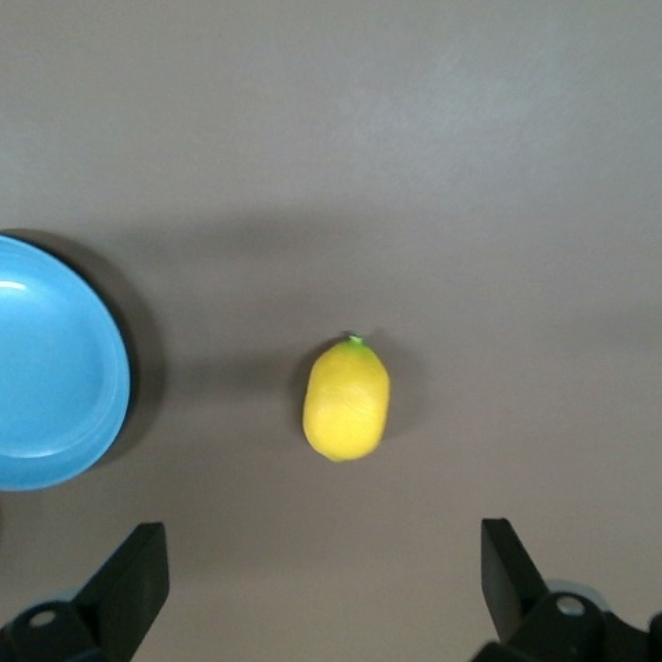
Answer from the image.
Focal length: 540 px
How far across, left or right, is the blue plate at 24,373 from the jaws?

About 24.2 cm to the left.

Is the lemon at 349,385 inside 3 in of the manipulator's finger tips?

Nope.

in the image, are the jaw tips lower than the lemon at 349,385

Yep.

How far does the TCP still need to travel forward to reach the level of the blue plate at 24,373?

Estimated 24.2 cm.

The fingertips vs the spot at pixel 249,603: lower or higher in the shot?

The fingertips are higher in the shot.

